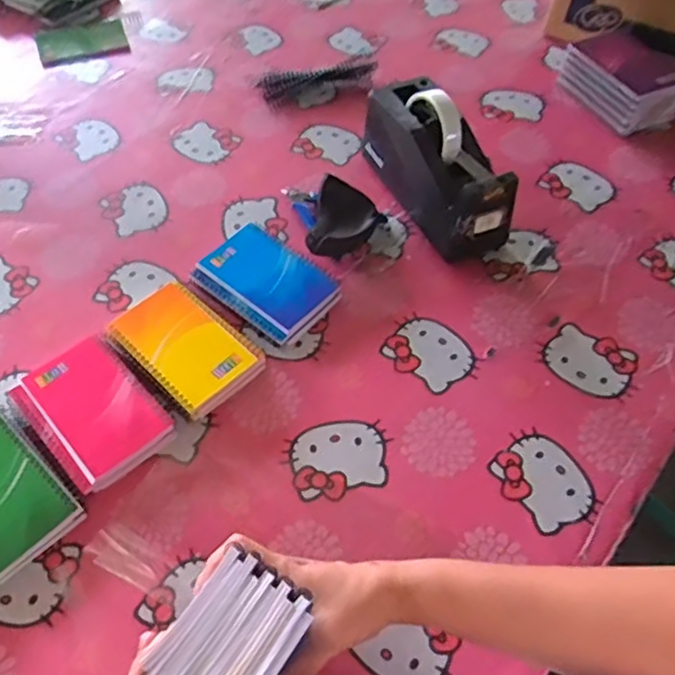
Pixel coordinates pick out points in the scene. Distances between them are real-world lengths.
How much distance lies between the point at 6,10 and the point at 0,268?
559mm

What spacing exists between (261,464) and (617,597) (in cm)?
27.8

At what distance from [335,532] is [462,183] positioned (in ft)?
1.185

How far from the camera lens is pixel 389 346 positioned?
0.627 meters

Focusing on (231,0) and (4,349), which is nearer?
(4,349)

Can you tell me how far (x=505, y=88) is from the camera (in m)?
0.894

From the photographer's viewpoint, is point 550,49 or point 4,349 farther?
point 550,49

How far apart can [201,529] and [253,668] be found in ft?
0.603

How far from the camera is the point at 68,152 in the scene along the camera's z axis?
2.525 feet

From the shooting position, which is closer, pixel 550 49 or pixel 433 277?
pixel 433 277

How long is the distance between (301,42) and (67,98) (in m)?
0.344

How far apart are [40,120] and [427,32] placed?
0.590 m

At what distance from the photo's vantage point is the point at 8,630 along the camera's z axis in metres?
0.444

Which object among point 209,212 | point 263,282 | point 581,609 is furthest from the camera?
point 209,212

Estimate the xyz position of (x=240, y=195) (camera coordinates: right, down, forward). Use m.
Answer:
(-0.116, -0.167, 0.740)

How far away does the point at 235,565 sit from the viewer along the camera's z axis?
36.4 cm

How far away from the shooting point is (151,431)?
52.8cm

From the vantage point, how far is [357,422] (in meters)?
0.573

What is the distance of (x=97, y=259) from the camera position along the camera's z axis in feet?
2.183

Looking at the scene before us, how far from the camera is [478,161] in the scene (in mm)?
673

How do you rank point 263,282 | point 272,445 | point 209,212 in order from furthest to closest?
point 209,212 > point 263,282 > point 272,445

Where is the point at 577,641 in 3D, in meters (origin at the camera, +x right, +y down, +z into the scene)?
(0.139, 0.180, 0.390)

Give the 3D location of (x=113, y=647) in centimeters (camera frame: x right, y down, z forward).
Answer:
(-16.3, 22.5, 44.2)
